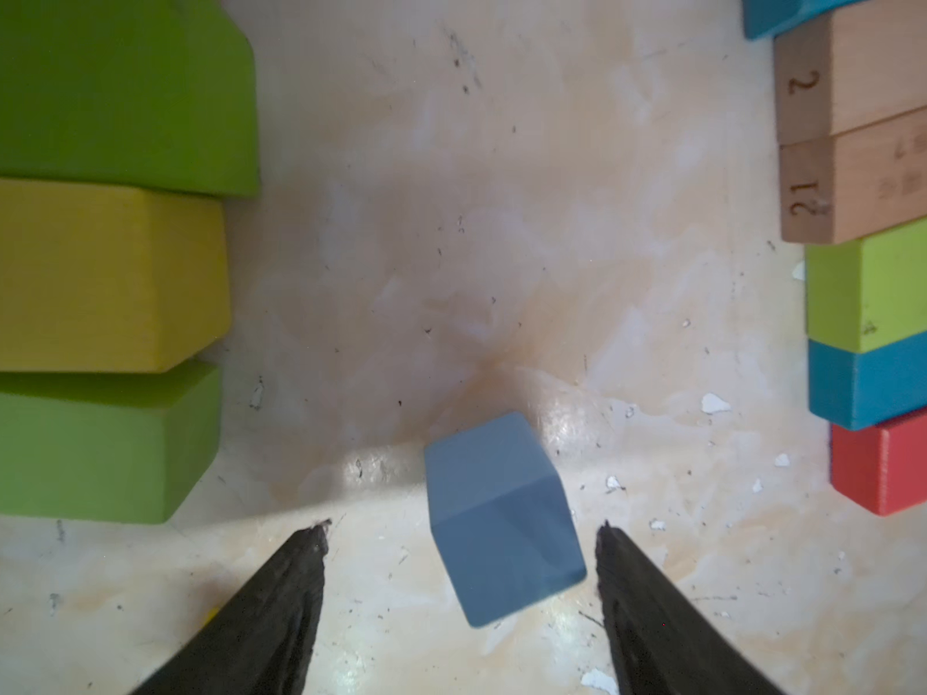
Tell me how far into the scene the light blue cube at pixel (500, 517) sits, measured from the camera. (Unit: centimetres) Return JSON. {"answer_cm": 8.4}
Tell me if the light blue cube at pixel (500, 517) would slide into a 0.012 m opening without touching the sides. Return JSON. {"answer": false}
